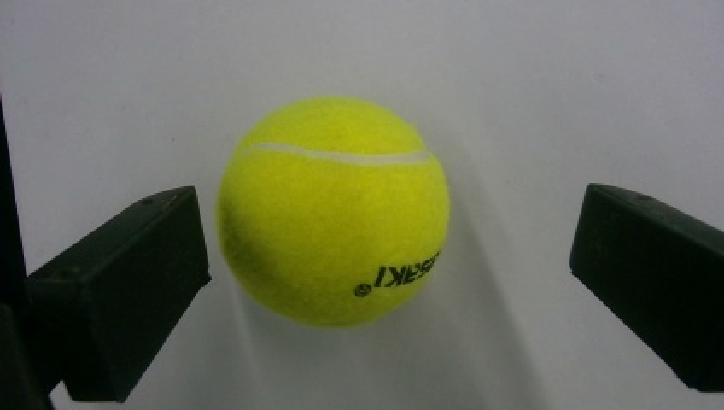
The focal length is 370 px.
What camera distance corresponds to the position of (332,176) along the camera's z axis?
83 millimetres

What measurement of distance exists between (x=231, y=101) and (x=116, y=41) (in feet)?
0.221

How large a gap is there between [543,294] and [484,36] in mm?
114

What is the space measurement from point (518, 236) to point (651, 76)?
0.311 ft

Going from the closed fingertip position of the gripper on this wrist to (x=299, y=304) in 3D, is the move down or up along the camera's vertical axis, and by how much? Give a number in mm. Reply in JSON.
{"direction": "down", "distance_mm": 18}

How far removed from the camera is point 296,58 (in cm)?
16.7

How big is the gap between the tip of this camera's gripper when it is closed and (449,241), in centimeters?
4.0

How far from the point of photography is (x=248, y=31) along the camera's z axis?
0.172m

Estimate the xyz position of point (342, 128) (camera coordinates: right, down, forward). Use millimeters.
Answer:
(-5, -18, 90)

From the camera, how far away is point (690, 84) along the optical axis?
0.513 feet

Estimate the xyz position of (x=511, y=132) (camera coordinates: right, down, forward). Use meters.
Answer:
(0.062, -0.030, 0.154)

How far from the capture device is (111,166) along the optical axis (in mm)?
157

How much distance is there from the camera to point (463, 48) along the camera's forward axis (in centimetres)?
16.5

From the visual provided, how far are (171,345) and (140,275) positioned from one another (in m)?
0.086

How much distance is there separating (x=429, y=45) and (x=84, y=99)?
6.20 inches

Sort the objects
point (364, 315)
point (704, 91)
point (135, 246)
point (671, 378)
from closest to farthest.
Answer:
1. point (135, 246)
2. point (364, 315)
3. point (671, 378)
4. point (704, 91)

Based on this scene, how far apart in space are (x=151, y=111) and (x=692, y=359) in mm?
192

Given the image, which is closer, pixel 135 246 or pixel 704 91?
pixel 135 246

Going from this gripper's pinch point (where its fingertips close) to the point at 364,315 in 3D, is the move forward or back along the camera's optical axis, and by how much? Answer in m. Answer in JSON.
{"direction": "back", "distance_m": 0.018}

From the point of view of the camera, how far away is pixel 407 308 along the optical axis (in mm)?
137

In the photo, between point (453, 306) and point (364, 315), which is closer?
point (364, 315)

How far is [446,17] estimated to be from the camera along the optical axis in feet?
0.559

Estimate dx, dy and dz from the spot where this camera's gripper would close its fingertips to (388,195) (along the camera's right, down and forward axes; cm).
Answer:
(-0.3, -0.9, -2.7)

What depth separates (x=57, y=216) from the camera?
152 mm

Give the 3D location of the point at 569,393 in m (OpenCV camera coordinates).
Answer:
(0.072, 0.065, 0.127)

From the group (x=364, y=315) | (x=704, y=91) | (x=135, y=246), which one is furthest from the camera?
(x=704, y=91)

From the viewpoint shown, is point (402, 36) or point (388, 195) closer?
point (388, 195)
